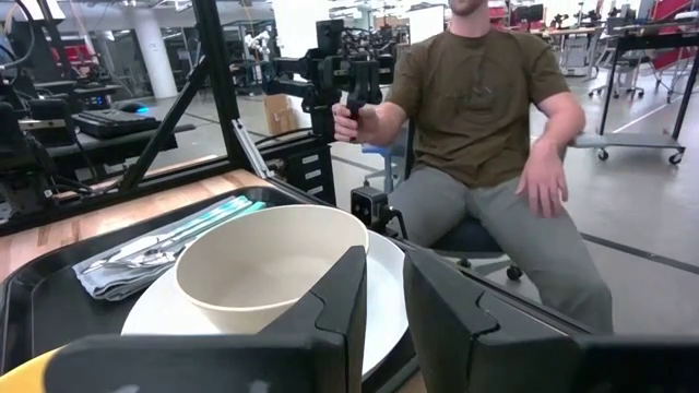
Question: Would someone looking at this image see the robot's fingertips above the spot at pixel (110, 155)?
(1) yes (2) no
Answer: (2) no

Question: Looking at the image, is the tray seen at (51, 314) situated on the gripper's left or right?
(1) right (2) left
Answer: (2) left

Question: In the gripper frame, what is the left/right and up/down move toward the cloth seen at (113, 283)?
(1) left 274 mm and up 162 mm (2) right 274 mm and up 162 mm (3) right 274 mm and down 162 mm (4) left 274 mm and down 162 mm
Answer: (4) left 274 mm and down 162 mm

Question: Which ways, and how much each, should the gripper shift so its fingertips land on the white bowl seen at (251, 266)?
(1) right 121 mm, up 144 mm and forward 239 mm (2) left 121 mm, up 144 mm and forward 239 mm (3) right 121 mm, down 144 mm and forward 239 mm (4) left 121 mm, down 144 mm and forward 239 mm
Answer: (4) left 121 mm, down 144 mm and forward 239 mm

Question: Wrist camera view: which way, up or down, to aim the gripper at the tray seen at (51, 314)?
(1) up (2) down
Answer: (2) down

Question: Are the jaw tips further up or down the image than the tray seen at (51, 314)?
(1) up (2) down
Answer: (1) up

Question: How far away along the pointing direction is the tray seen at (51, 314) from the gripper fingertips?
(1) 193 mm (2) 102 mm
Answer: (1) 193 mm

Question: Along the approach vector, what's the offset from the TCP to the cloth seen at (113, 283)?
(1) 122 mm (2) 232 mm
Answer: (2) 232 mm

